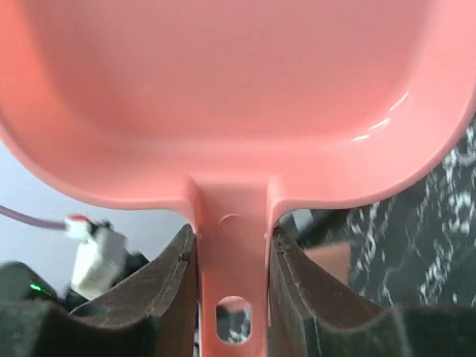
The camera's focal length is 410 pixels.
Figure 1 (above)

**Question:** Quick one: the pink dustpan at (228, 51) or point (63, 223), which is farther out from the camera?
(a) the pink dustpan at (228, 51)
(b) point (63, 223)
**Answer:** (b)

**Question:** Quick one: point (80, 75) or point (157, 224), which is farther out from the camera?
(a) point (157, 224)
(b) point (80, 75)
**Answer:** (a)

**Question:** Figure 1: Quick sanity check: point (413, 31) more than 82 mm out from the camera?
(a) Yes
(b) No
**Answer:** (a)

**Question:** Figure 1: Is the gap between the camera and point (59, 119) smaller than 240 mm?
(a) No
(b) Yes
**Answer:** (b)

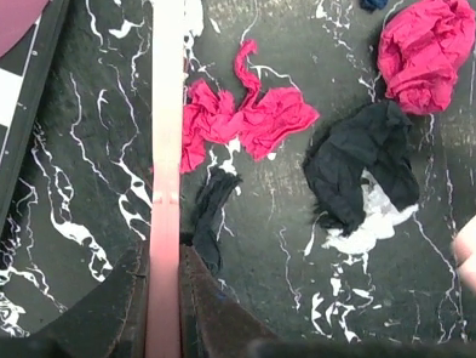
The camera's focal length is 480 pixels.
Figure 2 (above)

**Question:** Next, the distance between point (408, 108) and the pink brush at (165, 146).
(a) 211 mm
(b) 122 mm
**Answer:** (a)

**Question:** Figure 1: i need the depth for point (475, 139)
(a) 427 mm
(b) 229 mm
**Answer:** (a)

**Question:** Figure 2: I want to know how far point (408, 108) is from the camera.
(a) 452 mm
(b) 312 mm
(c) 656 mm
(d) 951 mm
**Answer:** (b)

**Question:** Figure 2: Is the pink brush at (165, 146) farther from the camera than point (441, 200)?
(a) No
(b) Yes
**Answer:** (a)

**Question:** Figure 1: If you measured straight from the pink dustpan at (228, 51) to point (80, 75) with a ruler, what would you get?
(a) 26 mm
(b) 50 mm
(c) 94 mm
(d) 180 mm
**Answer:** (b)

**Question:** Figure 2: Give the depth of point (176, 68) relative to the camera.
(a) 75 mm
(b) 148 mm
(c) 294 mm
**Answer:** (b)

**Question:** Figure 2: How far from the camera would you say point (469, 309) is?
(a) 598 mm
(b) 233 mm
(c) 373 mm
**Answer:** (c)

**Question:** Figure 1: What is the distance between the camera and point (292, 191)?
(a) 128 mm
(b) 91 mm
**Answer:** (a)

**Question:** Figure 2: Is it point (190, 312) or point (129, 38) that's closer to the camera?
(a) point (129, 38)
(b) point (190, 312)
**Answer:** (b)

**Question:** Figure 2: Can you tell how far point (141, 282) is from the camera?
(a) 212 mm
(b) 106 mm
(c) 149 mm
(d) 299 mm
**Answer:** (b)

